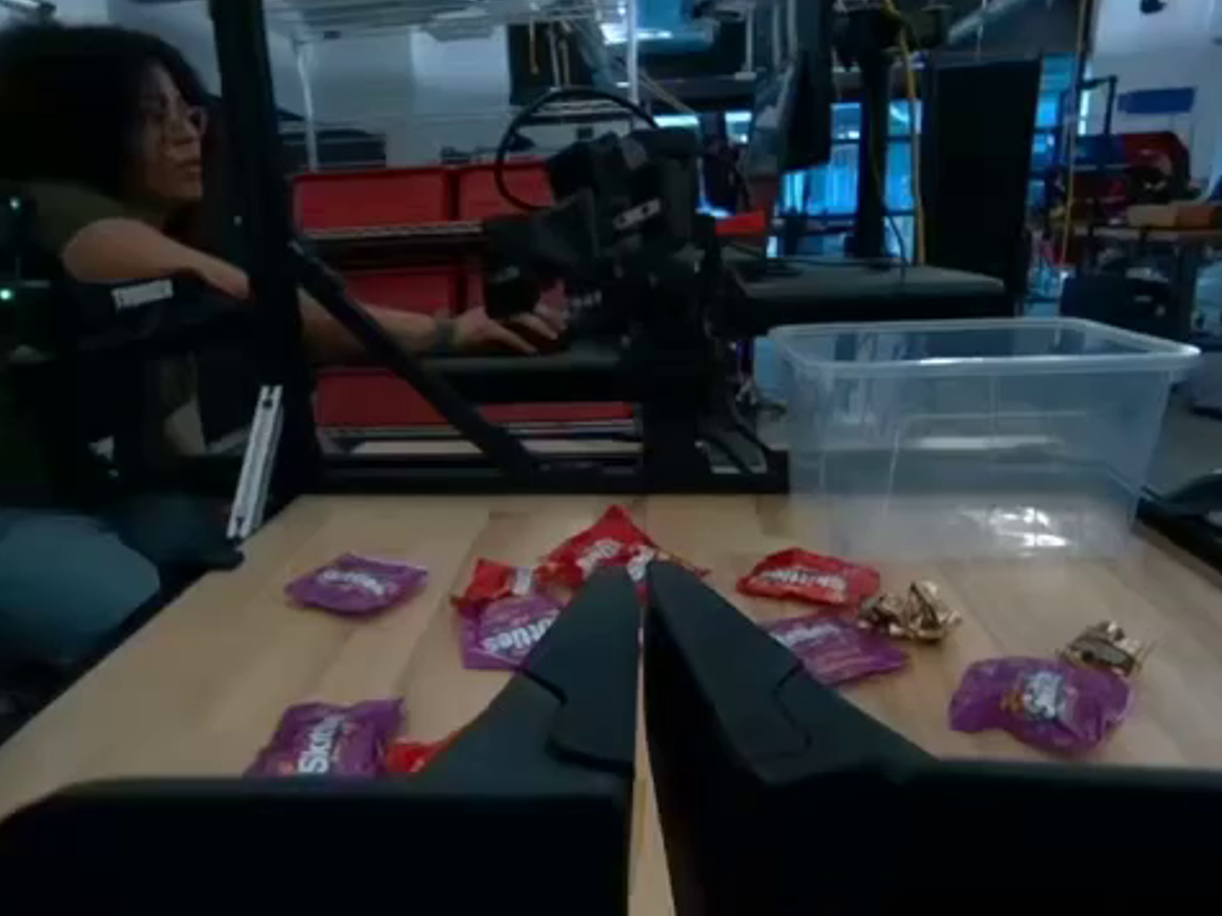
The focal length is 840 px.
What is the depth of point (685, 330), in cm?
71.1
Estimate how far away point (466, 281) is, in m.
2.818
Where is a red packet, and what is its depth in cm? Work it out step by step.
Location: (796, 577)
Endpoints: (752, 568), (879, 586)
Size in pixels = √((879 − 752)² + (586 − 568)²) = 128 px
True size ≈ 8.3 cm
Distance = focal length × true size / size in pixels = 840 × 8.3 / 128 = 54.5 cm
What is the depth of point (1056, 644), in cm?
48.4
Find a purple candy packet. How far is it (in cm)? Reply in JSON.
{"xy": [842, 654], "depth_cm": 47.8}
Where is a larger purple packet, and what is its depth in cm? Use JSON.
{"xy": [505, 629], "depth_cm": 51.3}
